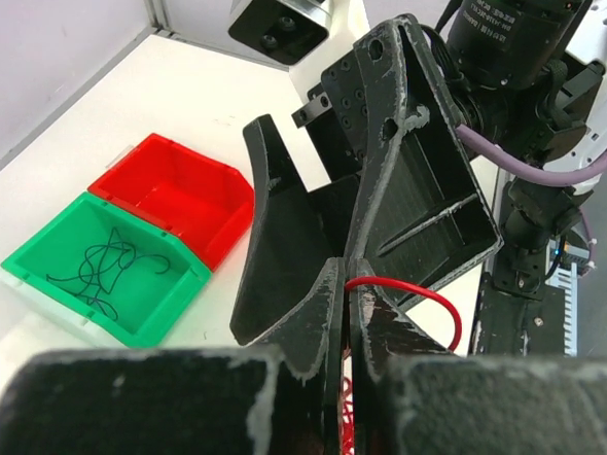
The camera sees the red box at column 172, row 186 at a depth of 65.0 cm.
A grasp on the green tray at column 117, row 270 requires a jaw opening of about 11.9 cm.
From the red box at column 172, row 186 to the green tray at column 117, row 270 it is 14.5 cm.
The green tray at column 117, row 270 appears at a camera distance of 56.1 cm.
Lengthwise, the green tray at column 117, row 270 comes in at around 18.4 cm.
